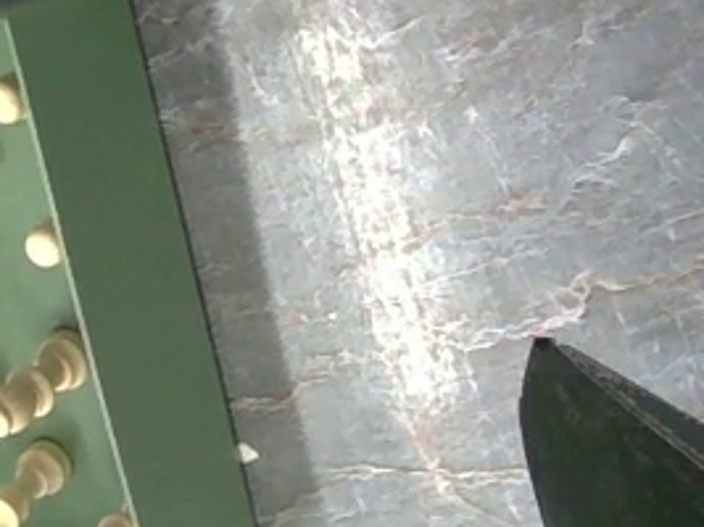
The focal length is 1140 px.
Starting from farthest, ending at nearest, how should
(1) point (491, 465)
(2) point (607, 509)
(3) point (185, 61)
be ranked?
(1) point (491, 465), (3) point (185, 61), (2) point (607, 509)

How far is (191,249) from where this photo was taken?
30.9 centimetres

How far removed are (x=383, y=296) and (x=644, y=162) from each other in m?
0.074

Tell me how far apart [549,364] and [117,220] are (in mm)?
155

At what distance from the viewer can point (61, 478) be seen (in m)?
0.348

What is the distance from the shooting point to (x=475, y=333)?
29.5 centimetres

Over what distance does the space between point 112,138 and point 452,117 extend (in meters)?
0.082

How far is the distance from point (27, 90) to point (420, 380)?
12.9 cm

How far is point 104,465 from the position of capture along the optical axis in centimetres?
34.9

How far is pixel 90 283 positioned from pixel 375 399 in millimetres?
91

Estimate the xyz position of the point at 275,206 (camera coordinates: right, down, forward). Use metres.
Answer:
(-0.021, -0.015, 0.297)

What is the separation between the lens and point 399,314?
0.300m

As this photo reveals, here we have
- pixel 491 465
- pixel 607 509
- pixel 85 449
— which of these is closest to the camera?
pixel 607 509

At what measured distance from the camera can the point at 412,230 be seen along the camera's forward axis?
0.948ft

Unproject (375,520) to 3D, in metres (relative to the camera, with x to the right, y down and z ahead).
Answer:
(0.006, 0.073, 0.327)

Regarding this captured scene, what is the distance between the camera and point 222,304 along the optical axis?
0.313m

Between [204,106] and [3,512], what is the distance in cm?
13.5

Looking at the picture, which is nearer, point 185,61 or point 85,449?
point 185,61

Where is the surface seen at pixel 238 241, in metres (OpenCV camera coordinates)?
(-0.031, -0.006, 0.304)

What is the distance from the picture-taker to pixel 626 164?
26.7 centimetres

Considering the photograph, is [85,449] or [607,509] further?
[85,449]

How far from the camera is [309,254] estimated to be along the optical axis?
300mm
